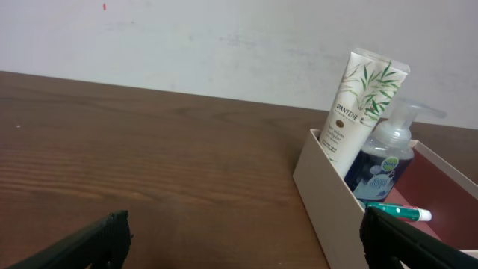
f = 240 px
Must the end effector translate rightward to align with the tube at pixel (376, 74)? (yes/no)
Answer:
Yes.
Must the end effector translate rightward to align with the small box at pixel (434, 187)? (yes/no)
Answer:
Yes.
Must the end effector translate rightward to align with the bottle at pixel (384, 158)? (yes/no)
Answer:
Yes.
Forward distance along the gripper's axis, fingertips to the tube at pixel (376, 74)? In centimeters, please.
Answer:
19.3cm.
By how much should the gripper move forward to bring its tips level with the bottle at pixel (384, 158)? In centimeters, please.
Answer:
20.1cm.
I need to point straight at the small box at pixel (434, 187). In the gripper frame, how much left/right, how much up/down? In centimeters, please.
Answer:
Right: 28.2cm and down: 15.0cm.
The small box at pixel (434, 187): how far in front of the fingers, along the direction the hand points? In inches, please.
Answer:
8.2in.
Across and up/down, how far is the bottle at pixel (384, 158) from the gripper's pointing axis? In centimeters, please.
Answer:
Right: 19.0cm and down: 9.5cm.
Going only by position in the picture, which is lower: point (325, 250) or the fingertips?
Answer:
Point (325, 250).
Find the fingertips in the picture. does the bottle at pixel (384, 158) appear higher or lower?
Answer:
Higher.
